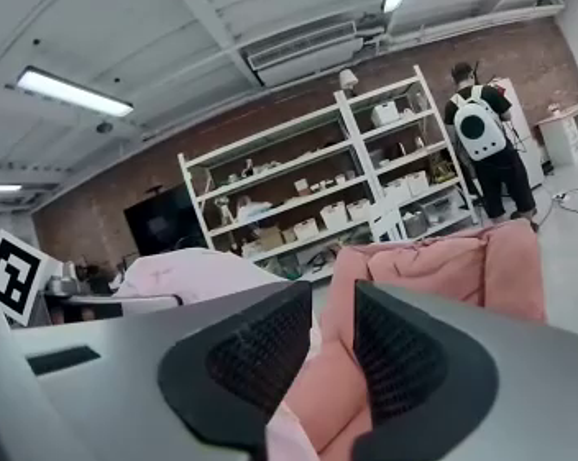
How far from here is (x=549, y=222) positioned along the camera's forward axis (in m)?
1.72

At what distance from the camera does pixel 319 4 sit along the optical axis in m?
1.94

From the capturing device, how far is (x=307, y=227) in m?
2.92

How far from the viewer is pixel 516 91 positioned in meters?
2.52

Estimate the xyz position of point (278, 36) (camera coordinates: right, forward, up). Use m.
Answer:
(-0.193, 2.259, 2.163)

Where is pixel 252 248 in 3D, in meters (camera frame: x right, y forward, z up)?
(-0.461, 3.199, -0.231)

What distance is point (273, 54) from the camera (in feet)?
7.96

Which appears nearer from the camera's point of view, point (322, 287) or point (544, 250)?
point (544, 250)

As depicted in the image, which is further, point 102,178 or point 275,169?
point 102,178

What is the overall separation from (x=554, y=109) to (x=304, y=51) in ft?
13.97

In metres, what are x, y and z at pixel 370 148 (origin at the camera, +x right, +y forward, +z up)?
(1.087, 3.060, 1.074)

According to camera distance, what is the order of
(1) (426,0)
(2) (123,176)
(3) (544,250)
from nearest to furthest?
(3) (544,250) → (1) (426,0) → (2) (123,176)

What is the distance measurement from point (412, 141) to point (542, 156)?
7.942 ft

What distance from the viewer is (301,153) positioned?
10.698 feet

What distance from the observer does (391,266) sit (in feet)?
2.61

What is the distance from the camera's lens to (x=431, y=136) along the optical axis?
2862mm

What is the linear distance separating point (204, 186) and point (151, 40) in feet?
6.57

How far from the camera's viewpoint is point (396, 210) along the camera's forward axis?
1869 mm

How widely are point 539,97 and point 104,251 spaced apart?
8.13 metres

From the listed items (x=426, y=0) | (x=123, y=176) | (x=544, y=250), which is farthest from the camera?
(x=123, y=176)

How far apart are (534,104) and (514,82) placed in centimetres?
51.9

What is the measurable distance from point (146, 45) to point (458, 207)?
13.011 feet

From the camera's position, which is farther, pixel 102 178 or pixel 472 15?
pixel 102 178
